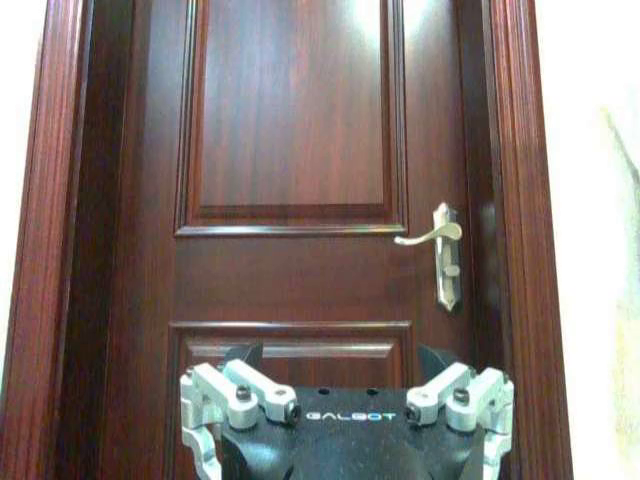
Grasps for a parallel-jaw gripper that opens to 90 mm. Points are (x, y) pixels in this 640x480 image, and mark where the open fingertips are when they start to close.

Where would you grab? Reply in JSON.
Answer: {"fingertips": [[423, 228], [425, 251]]}

